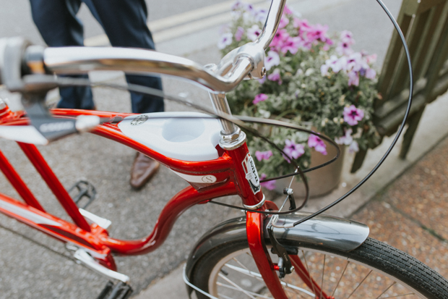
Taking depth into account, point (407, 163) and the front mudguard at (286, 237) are 1.11 meters apart.
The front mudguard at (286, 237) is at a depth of 1.08 meters.
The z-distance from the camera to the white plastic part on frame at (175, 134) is 1.10 meters.
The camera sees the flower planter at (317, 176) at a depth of 1.74 meters.
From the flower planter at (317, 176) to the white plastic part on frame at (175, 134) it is 0.80 meters.
